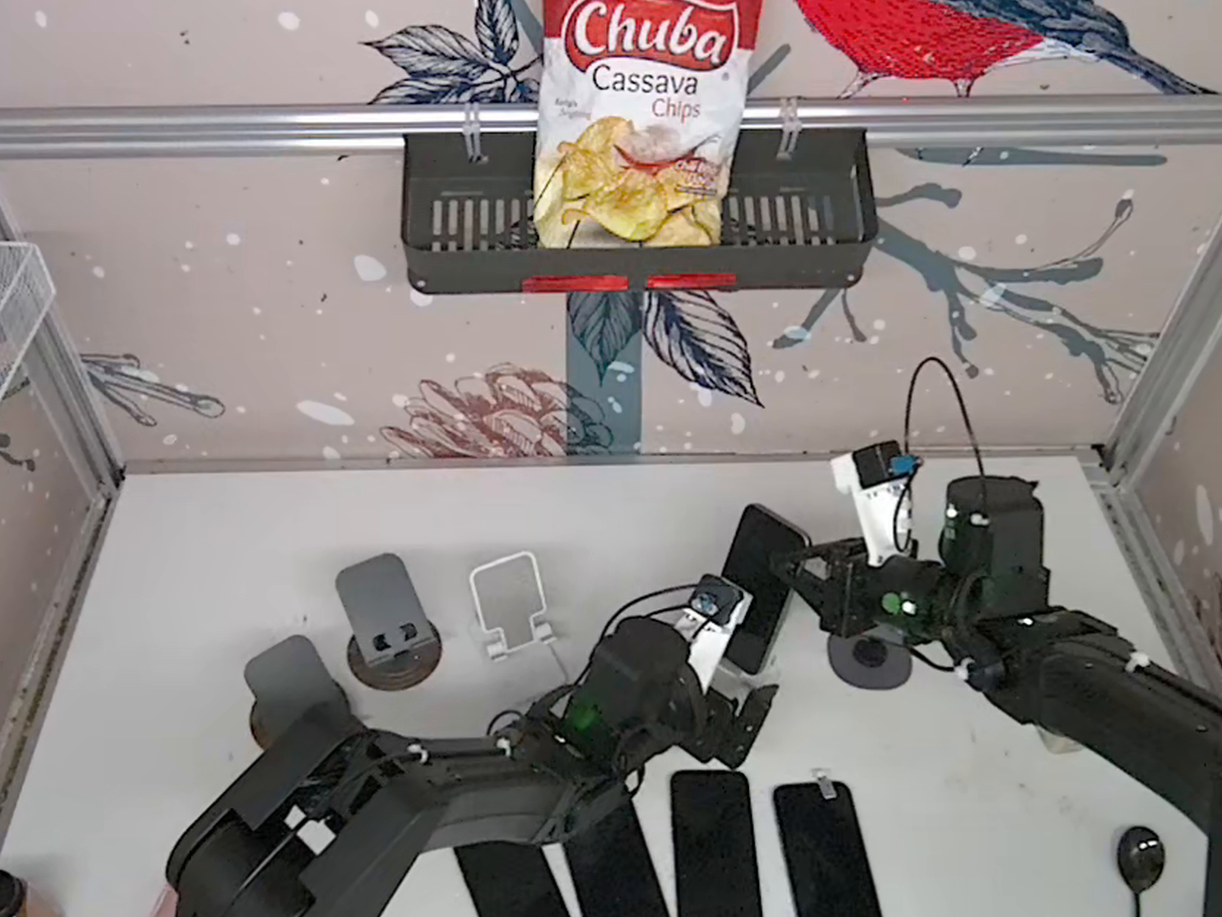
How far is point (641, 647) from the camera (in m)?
0.750
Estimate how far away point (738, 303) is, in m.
1.128
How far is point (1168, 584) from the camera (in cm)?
118.2
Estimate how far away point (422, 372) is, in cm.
119.0
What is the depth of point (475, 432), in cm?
125.6
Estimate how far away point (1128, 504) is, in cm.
125.1
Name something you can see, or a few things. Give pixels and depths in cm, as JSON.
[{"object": "purple edged phone on stand", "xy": [620, 900], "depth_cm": 90.2}, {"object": "grey round phone stand", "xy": [876, 669], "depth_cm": 105.8}, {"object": "black phone", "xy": [821, 838], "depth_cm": 97.6}, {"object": "white wire phone stand", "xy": [508, 595], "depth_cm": 99.7}, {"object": "red cassava chips bag", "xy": [633, 149], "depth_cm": 88.0}]
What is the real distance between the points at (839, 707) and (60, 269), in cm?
89.4
